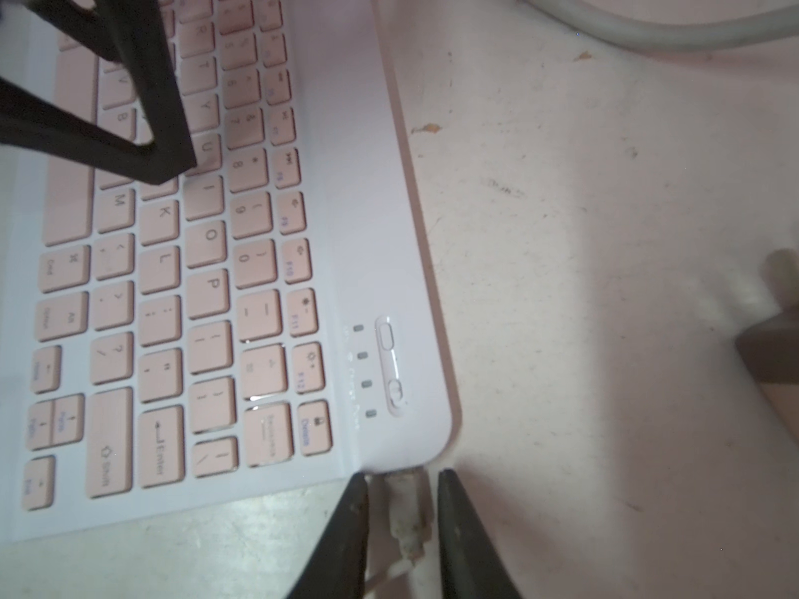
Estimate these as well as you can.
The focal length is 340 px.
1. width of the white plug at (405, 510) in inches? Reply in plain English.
Edge to edge, the white plug at (405, 510) spans 0.4 inches.
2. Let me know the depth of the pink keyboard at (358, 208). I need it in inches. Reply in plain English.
Relative to the camera, the pink keyboard at (358, 208) sits at a depth of 4.6 inches.
